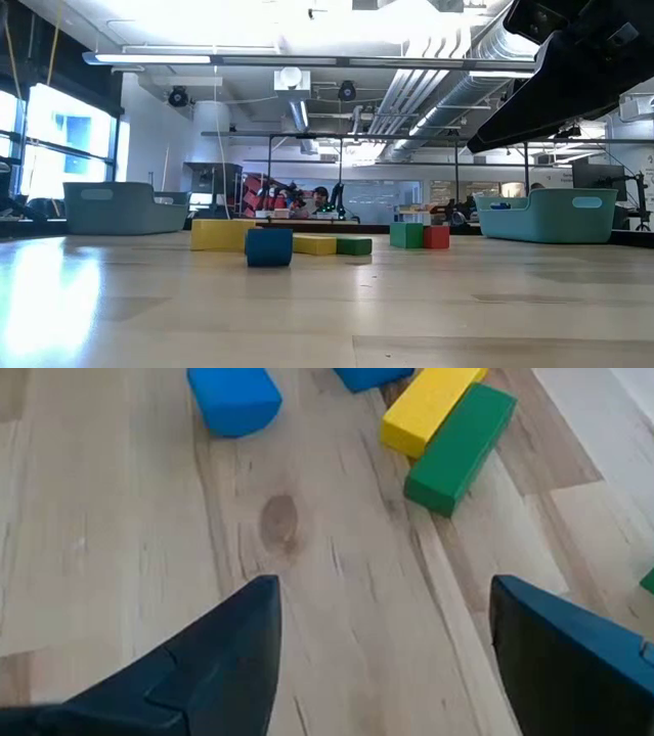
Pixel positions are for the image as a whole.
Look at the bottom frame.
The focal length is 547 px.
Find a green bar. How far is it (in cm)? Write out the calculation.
Pixel: (463, 446)
Edges: (439, 432), (482, 463)
Apparent size = √((482 - 439)² + (463 - 432)²) = 53 px
True size ≈ 2.5 cm
Distance = focal length · true size / apparent size = 547 · 2.5 / 53 = 25.8 cm
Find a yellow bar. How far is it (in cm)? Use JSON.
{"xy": [434, 395], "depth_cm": 26.7}
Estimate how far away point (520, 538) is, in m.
0.234
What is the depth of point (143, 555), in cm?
22.5
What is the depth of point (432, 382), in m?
0.273
